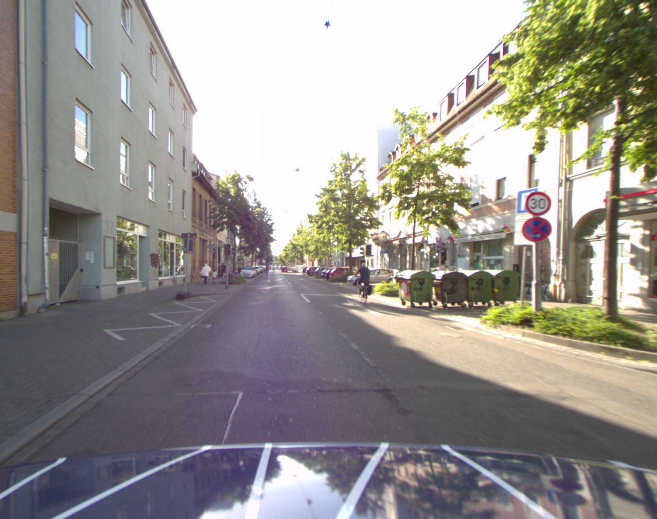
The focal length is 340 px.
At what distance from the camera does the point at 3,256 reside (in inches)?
272

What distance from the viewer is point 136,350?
20.5 ft

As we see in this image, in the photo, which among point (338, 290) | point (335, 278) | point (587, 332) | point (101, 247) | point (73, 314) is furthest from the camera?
point (335, 278)

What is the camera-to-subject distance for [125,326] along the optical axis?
8.14m

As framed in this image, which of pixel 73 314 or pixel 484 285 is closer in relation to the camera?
pixel 73 314

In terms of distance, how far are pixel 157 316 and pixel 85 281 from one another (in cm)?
352

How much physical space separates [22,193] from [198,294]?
402 inches

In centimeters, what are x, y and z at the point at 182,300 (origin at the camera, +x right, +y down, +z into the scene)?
(-636, 176, 1380)

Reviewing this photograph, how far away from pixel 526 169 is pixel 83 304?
2104 centimetres

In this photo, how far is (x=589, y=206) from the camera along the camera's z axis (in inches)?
627

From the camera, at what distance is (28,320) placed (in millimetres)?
7576

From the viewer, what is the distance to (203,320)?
412 inches

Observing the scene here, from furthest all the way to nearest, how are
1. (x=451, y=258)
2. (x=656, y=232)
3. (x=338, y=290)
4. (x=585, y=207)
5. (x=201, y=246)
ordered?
(x=201, y=246)
(x=451, y=258)
(x=338, y=290)
(x=585, y=207)
(x=656, y=232)

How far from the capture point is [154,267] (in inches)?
655

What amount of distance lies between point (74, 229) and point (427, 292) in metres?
13.4

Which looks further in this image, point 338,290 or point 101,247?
point 338,290

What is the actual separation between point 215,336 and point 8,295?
5.11 meters

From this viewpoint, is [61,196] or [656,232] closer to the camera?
[61,196]

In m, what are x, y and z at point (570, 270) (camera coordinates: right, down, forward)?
(9.93, 0.51, 16.70)

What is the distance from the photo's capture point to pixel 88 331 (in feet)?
23.4

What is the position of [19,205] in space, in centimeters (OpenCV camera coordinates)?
(-761, -135, 728)

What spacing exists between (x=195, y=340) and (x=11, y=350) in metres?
3.48

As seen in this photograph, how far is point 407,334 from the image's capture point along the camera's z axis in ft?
29.3
